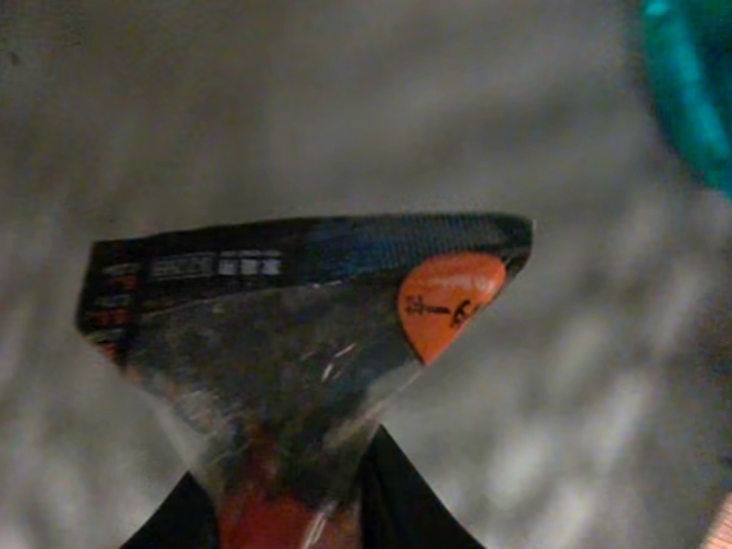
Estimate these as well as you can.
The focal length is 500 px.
Q1. Forward distance along the approach axis, fingertips to the small blue Listerine bottle near (x=717, y=40)? A rough figure will do.
A1. About 6 centimeters.

Q2. How should I move, left or right, to get my gripper in line with the small blue Listerine bottle near (x=717, y=40)?
A2. Right.

Q3. For the tool to point directly at the small blue Listerine bottle near (x=717, y=40), does it move up or down in the camera picture?
A3. Up.

